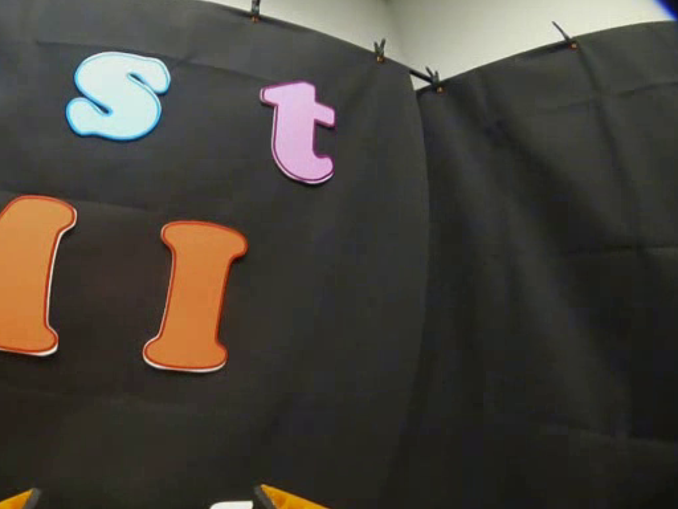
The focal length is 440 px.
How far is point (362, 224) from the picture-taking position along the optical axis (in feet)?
3.268

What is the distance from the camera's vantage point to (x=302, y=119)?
3.124 ft

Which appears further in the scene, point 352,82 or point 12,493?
point 352,82

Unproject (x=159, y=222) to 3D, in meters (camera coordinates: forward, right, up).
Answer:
(0.726, -0.324, 0.072)

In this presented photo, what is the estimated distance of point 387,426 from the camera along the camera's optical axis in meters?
0.947

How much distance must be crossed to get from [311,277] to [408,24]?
2266 millimetres

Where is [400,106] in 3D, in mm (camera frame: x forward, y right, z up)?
(1178, 219, 476)

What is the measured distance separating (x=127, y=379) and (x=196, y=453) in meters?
0.228

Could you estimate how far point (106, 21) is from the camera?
0.722 meters

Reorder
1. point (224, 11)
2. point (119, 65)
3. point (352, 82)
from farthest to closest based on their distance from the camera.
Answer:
point (352, 82), point (224, 11), point (119, 65)

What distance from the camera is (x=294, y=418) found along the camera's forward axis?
0.842 metres

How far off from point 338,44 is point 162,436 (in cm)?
121.0

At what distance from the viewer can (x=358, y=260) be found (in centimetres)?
97.2

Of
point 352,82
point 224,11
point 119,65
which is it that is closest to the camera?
point 119,65

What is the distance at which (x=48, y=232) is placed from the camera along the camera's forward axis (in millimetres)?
602

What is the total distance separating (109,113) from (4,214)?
0.305 metres

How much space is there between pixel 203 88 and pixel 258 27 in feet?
1.004

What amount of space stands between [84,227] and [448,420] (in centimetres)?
85.8

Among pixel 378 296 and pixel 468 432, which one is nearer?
pixel 468 432

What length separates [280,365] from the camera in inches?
32.80

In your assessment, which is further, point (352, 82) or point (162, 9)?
point (352, 82)

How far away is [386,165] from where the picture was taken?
1081 millimetres

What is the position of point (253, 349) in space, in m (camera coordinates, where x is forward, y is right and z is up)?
(0.803, -0.164, -0.211)
